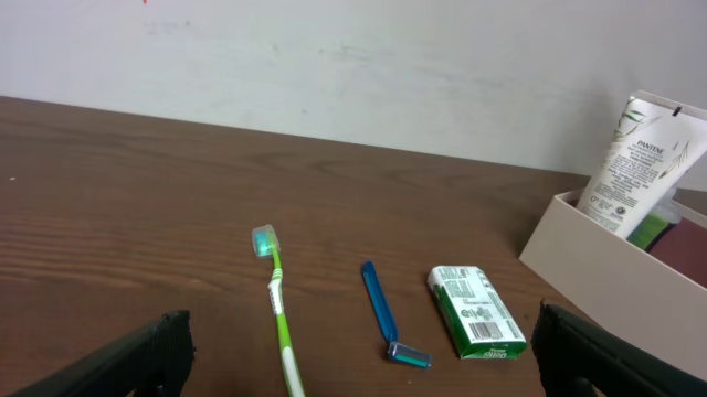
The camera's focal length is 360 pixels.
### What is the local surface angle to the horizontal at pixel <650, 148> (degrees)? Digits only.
89

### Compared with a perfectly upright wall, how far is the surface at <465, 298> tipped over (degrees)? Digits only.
89

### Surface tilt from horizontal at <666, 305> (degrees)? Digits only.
87

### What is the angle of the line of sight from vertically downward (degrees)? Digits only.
59

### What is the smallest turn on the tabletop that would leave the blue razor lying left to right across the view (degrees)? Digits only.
65

